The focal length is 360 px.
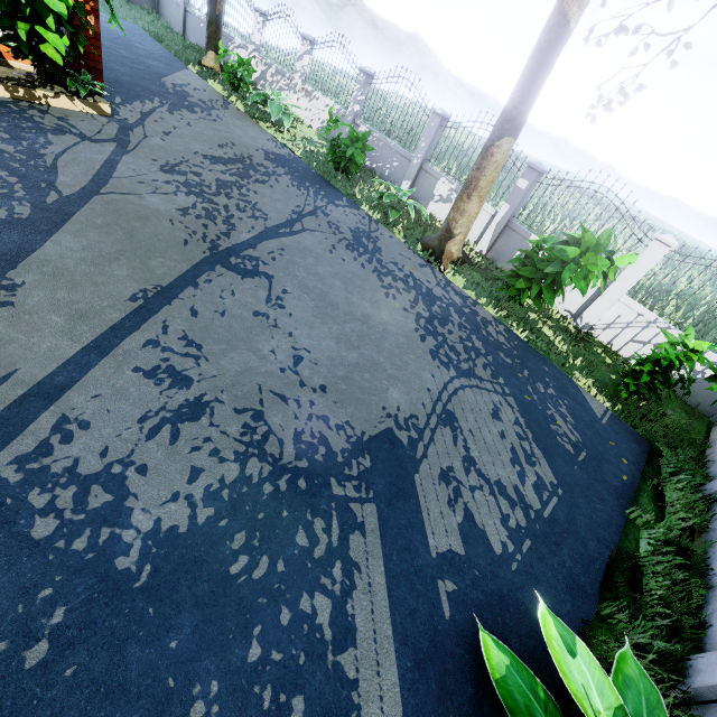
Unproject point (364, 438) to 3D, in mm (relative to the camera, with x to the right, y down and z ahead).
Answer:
(69, 892, 3994)

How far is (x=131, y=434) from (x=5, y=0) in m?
7.86

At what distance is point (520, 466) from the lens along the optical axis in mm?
4621

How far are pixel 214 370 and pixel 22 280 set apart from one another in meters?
2.21

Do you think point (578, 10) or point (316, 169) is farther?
point (316, 169)

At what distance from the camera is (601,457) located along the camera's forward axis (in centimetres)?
544

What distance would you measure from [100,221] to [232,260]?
1785 mm

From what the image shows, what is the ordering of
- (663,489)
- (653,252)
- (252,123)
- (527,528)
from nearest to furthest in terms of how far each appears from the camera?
(527,528) < (663,489) < (653,252) < (252,123)

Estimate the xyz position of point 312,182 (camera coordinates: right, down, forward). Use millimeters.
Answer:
(-1238, -4699, 9547)

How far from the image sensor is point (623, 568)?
3914 millimetres

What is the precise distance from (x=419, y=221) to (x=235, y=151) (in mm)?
5156

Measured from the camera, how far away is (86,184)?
5.52 metres

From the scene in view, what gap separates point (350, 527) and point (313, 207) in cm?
718

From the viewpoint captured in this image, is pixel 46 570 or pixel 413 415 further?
pixel 413 415

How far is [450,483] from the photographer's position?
400cm

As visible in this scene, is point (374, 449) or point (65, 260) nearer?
point (374, 449)

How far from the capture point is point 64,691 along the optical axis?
6.42ft

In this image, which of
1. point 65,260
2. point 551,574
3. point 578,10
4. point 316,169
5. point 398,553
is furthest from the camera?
point 316,169

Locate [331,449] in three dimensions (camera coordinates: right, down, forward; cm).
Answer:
(-29, 95, 372)

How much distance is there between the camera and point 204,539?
272 cm

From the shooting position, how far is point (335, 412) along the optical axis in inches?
161

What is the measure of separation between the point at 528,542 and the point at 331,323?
12.0 ft

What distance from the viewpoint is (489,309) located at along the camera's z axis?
7.95 metres
